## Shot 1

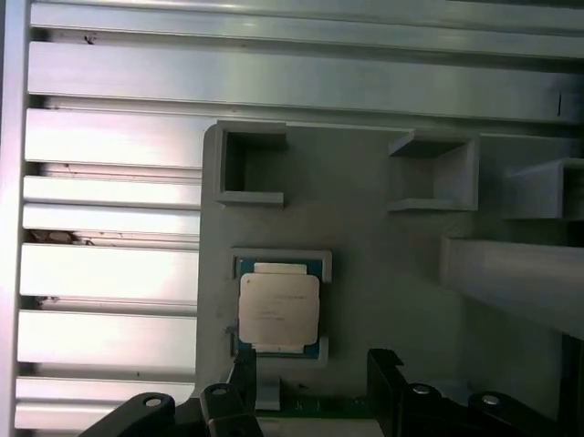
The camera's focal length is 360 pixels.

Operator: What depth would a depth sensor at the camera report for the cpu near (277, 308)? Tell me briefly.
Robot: 19.4 cm or so.
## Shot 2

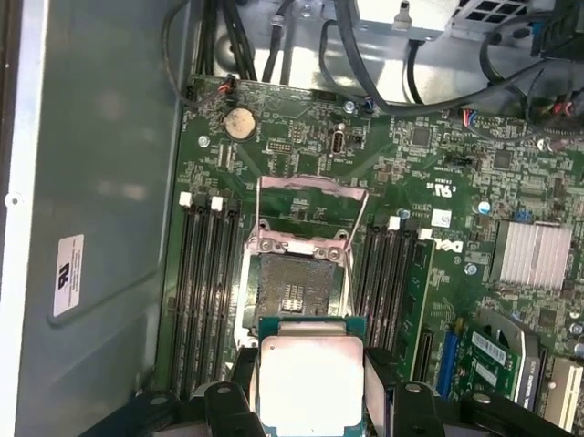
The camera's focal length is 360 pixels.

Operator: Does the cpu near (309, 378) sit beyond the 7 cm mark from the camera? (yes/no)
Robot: yes
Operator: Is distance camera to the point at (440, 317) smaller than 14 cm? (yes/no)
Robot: no
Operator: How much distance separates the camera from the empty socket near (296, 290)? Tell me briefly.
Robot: The camera is 25.0 cm from the empty socket near (296, 290).
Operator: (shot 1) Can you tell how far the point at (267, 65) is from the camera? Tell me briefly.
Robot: The point at (267, 65) sits about 21.4 cm away.
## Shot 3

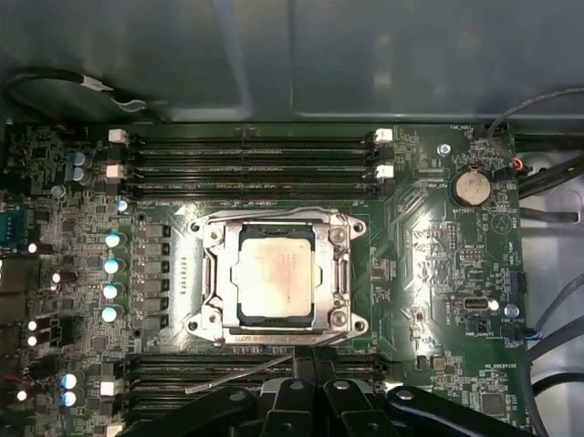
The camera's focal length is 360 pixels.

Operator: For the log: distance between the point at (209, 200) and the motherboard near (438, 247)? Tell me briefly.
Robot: About 13.7 cm apart.
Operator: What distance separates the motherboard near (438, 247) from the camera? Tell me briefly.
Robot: The camera is 21.1 cm from the motherboard near (438, 247).
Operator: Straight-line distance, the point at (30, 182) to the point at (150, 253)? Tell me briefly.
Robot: I'd say 8.6 cm.
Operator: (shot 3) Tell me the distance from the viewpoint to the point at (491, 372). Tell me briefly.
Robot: 20.4 cm.
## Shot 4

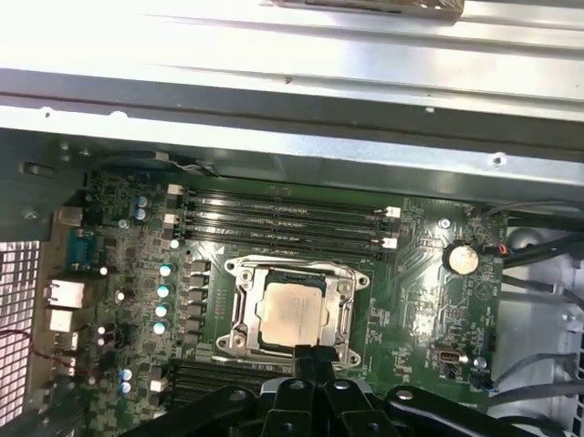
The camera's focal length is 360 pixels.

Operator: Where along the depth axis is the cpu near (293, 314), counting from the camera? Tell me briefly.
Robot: Maybe 25.1 cm.
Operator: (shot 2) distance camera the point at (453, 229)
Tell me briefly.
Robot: 25.1 cm.
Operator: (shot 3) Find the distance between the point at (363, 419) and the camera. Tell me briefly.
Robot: 8.6 cm, roughly.
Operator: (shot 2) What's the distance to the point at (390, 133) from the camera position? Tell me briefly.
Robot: 24.7 cm from the camera.
